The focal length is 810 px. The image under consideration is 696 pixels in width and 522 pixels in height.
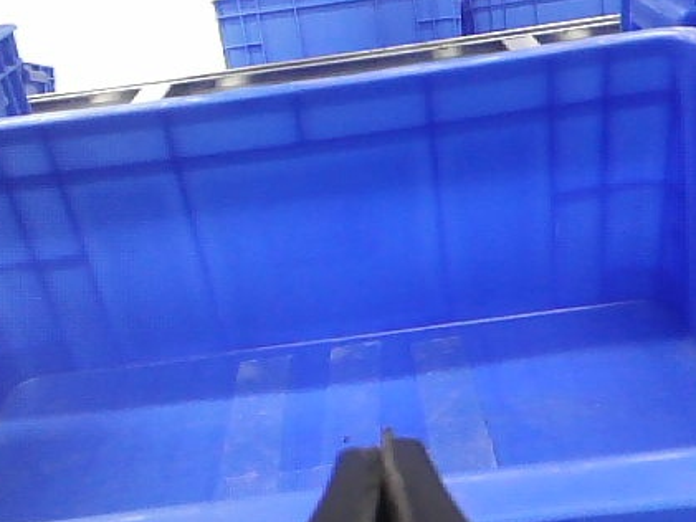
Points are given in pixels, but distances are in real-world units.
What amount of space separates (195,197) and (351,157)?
0.287 ft

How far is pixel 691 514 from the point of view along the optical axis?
0.15m

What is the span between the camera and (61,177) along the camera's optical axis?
44.2 centimetres

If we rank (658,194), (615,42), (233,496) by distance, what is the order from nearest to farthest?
(233,496) → (615,42) → (658,194)

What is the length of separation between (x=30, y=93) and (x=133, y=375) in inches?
13.97

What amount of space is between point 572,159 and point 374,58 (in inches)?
25.10

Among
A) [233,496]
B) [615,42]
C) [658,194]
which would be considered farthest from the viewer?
[658,194]

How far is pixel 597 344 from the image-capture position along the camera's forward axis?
44.8 centimetres

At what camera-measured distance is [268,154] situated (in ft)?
1.43

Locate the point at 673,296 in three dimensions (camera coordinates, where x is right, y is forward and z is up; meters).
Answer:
(0.185, 0.455, -0.020)

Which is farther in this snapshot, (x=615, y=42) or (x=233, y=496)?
(x=615, y=42)

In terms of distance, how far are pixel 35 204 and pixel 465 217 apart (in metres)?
0.23

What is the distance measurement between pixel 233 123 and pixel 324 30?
970mm

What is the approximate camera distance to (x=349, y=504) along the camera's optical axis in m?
0.09

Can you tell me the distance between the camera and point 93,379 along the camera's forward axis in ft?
1.60

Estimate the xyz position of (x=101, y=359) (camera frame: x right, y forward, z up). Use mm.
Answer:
(-148, 493, -59)

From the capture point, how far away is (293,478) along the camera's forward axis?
0.39 m

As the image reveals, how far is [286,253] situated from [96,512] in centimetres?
16.7

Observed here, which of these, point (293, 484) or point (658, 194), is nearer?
point (293, 484)

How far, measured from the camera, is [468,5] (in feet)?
5.18

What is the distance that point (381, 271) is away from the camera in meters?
0.47

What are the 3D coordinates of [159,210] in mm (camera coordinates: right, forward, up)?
(-103, 449, 27)

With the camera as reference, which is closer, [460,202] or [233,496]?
[233,496]
